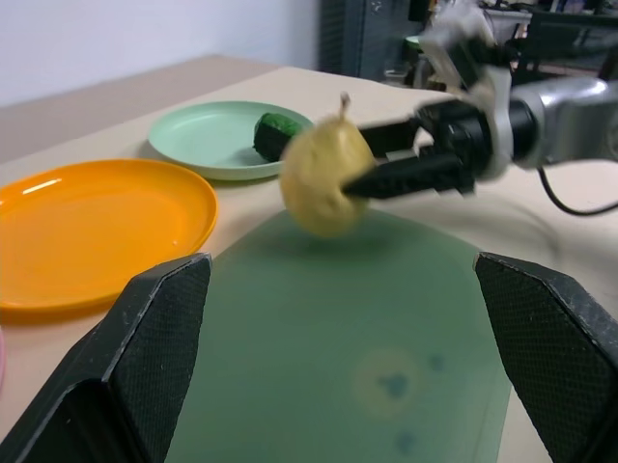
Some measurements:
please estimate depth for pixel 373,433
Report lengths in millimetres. 189 mm
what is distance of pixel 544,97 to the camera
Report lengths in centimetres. 26.4 cm
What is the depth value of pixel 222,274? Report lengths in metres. 0.280 m
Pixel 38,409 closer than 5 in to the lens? yes
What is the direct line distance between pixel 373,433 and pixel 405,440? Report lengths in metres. 0.016 m
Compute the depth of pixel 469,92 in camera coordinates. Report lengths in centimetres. 26.7 cm
